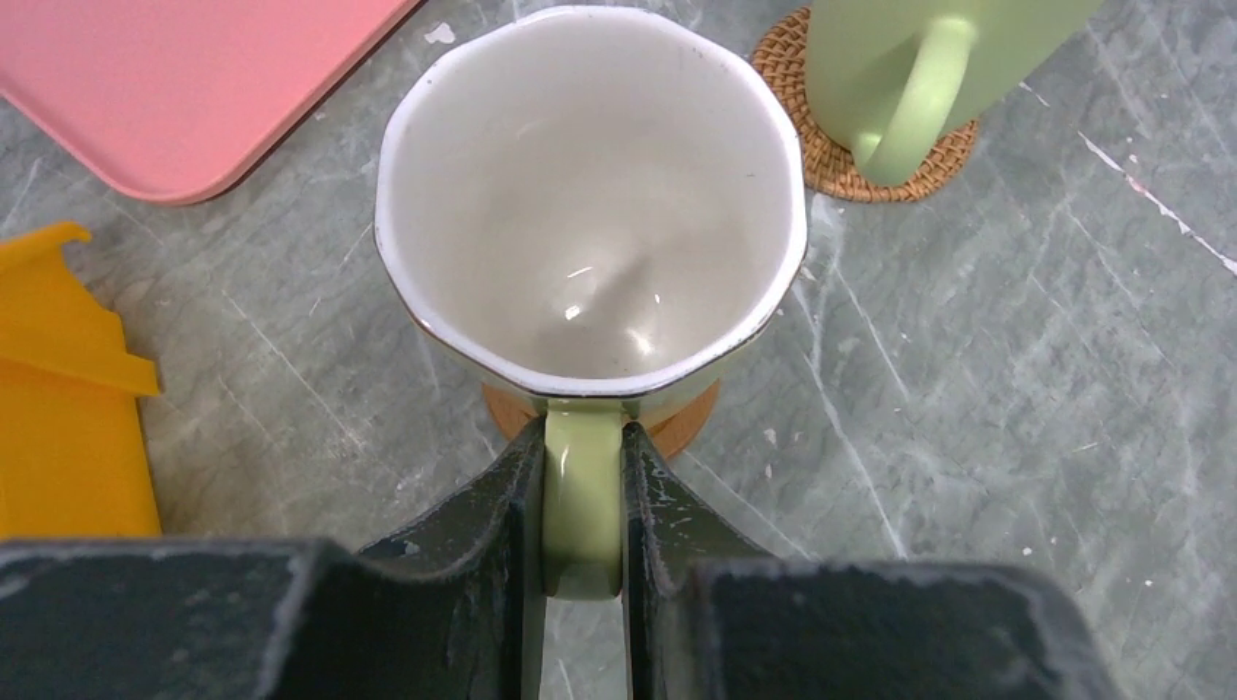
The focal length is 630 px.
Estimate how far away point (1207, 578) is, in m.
0.228
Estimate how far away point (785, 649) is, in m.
0.031
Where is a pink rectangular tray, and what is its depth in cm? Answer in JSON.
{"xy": [165, 83], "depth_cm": 26.5}
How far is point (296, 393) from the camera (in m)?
0.239
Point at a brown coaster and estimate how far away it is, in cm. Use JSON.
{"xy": [830, 175], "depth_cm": 25.8}
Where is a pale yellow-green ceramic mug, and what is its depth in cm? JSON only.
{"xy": [590, 222], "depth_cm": 17.1}
